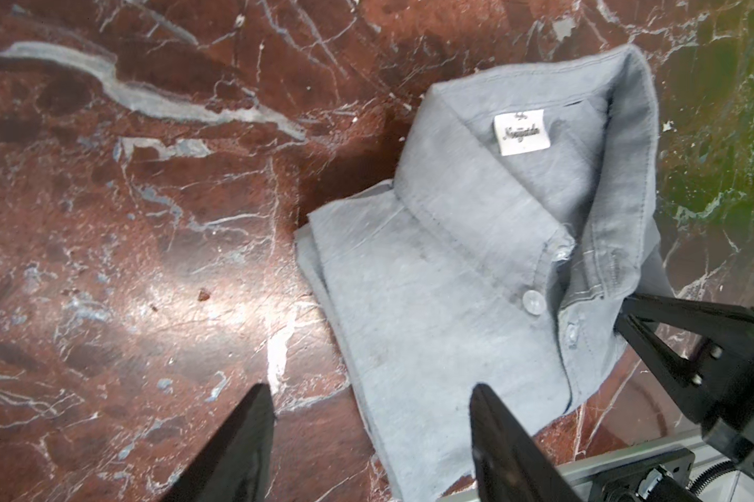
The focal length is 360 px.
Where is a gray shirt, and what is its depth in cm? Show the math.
Location: (474, 269)
Edge pixels: (336, 336), (654, 206)
Span in pixels = sqrt((654 - 336)**2 + (336 - 206)**2) = 344 px
Actual span ~ 19.9 cm
Depth = focal length * actual span / span in pixels = 360 * 19.9 / 344 = 20.8 cm
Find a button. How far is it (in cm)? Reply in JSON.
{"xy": [534, 302], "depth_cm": 20.5}
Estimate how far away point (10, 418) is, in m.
0.15
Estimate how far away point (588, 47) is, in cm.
25.6
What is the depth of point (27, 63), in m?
0.13
